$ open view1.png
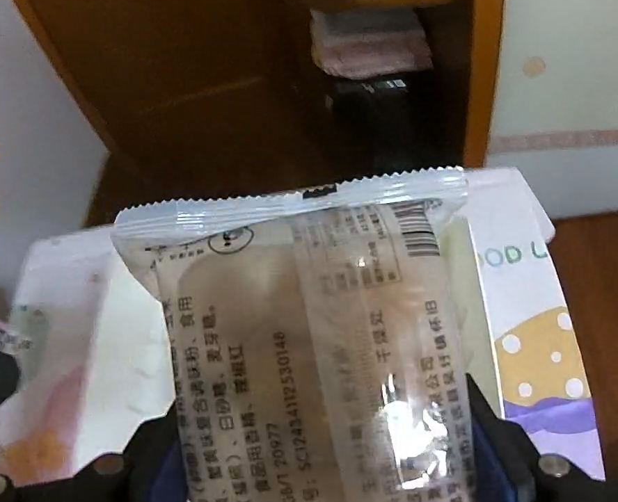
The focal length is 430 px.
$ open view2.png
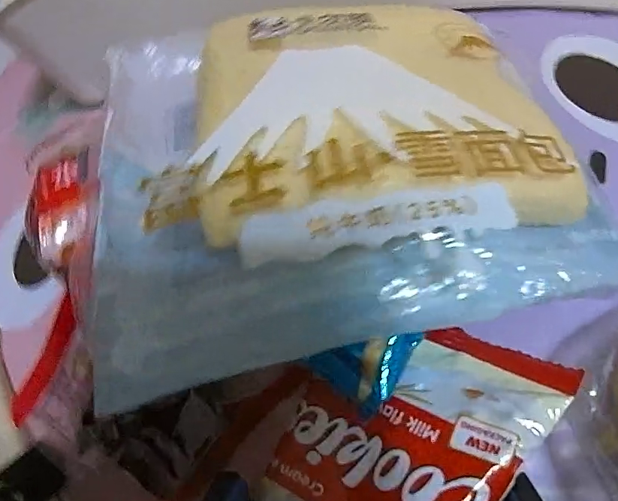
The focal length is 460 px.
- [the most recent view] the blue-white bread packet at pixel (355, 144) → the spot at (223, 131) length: 3.1 centimetres
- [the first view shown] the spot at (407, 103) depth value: 104.4 centimetres
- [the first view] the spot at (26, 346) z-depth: 44.1 centimetres
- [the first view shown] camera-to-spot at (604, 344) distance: 91.3 centimetres
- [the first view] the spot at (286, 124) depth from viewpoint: 155.5 centimetres
